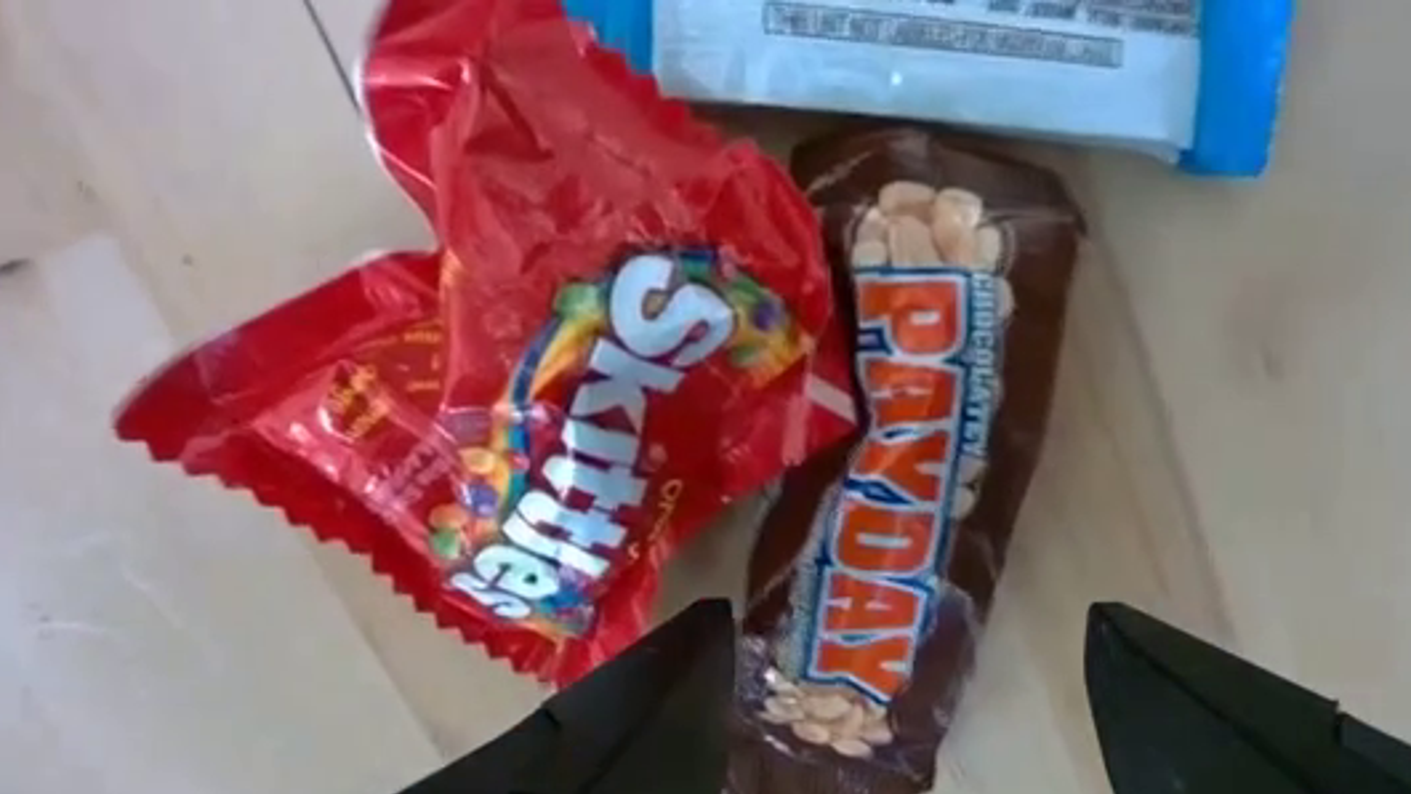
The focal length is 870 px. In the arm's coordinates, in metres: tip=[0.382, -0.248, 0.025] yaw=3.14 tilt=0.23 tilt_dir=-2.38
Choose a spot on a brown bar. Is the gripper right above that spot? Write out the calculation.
Brown bar: at (871, 507)
Going straight down, the gripper lands at: (910, 631)
Gap right in the picture ≈ -0.006 m
Gap up in the picture ≈ 0.017 m
Picture right, in the arm's axes = (cos(yaw), sin(yaw)) = (cos(3.14), sin(3.14)) = (-1.000, 0.002)
Picture up, in the arm's axes = (-sin(yaw), cos(yaw)) = (-0.002, -1.000)
Move = gap right × picture right + gap up × picture up = -0.006 × (-1.000, 0.002) + 0.017 × (-0.002, -1.000) = (0.006, -0.017) m
Goal = tip + move = (0.382, -0.248) + (0.006, -0.017) = (0.388, -0.265) m
Length of the move = √(0.006² + (-0.017)²) = 0.018 m
Lined up (within 0.02 m)? 0.018 < 0.02, so yes
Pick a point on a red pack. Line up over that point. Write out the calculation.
Red pack: at (552, 424)
Going straight down, the gripper lands at: (910, 631)
Gap right in the picture ≈ -0.042 m
Gap up in the picture ≈ 0.028 m
Picture right, in the arm's axes = (cos(yaw), sin(yaw)) = (cos(3.14), sin(3.14)) = (-1.000, 0.002)
Picture up, in the arm's axes = (-sin(yaw), cos(yaw)) = (-0.002, -1.000)
Move = gap right × picture right + gap up × picture up = -0.042 × (-1.000, 0.002) + 0.028 × (-0.002, -1.000) = (0.042, -0.028) m
Goal = tip + move = (0.382, -0.248) + (0.042, -0.028) = (0.424, -0.276) m
Length of the move = √(0.042² + (-0.028)²) = 0.050 m
Already lined up (within 0.02 m)? 0.050 ≥ 0.02, so no
